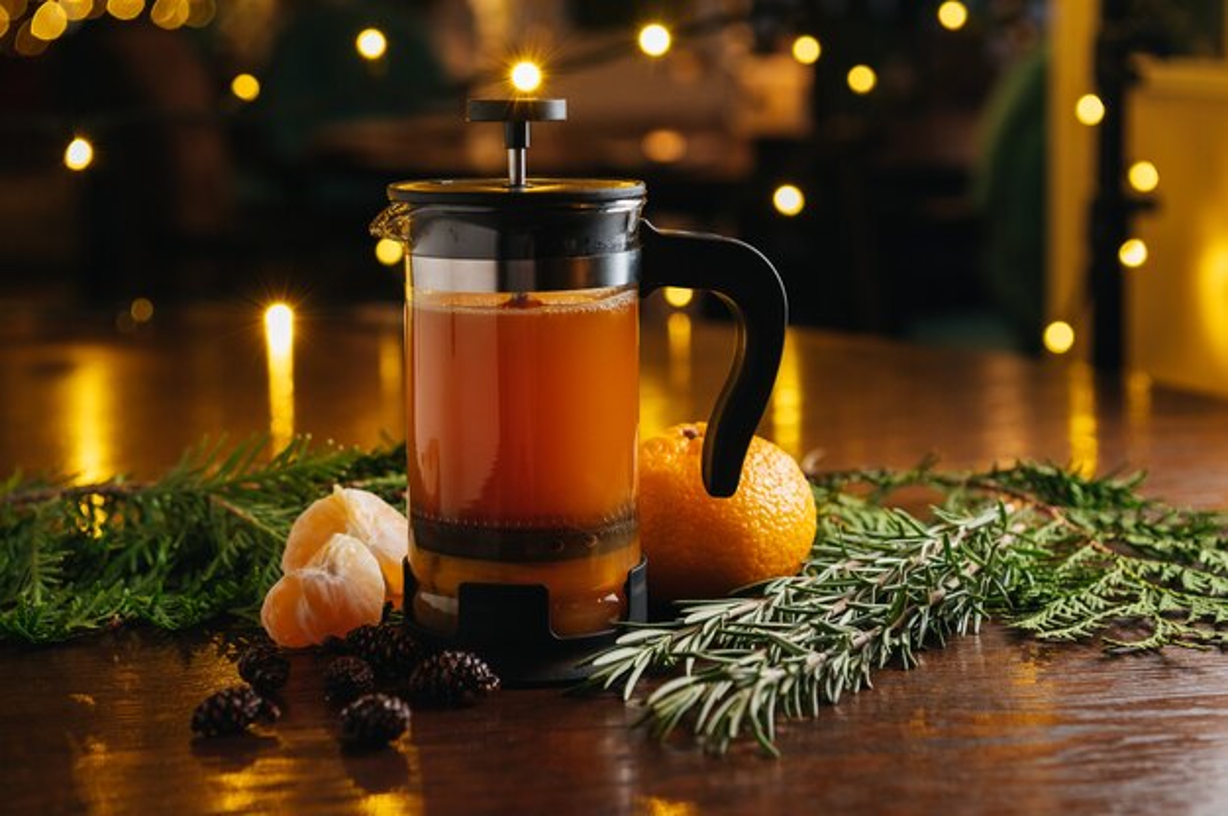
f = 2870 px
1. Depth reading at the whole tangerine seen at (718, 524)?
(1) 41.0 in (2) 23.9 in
(1)
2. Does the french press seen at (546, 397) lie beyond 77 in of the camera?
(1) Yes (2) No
(2)
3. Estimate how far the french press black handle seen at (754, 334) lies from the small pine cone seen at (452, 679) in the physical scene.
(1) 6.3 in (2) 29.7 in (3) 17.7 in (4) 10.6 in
(1)
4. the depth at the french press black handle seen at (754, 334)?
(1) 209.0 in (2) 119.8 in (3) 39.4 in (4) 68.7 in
(3)
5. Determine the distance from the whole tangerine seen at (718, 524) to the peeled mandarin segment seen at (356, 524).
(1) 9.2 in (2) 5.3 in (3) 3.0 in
(2)
